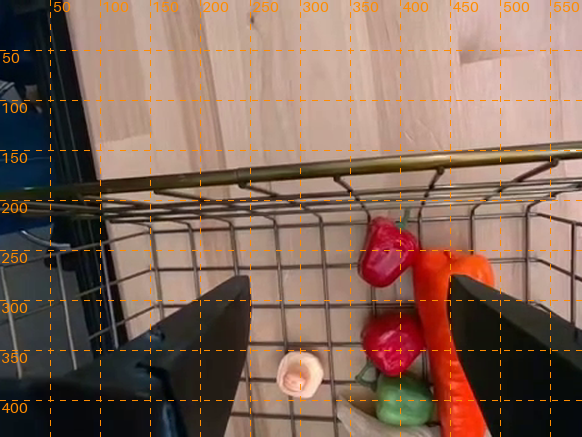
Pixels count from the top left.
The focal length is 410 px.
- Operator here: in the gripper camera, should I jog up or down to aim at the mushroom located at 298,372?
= down
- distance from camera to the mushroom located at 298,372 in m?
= 0.254
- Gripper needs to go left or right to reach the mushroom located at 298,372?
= left
